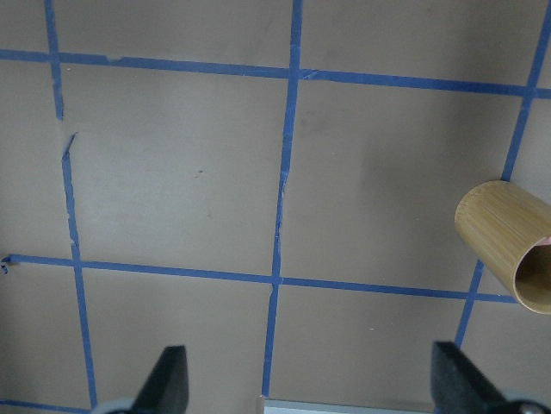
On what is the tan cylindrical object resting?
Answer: A grey surface with blue lines
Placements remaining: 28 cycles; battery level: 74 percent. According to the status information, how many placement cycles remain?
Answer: There are 28 placement cycles remaining.
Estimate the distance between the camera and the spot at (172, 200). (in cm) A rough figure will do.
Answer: 46 cm
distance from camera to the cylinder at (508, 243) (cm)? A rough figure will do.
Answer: 35 cm
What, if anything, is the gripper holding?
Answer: Nothing
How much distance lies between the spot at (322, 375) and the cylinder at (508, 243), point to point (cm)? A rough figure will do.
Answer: 31 cm
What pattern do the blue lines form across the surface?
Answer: A grid
